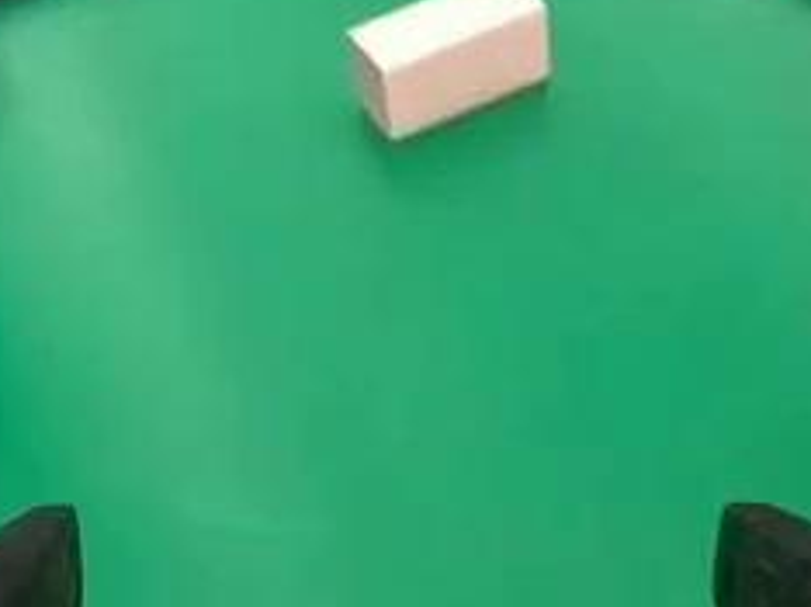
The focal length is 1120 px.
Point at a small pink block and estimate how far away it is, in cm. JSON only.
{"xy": [455, 53], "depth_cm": 36.9}
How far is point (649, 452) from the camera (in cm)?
27.6
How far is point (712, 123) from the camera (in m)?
0.356
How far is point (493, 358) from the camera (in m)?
0.306
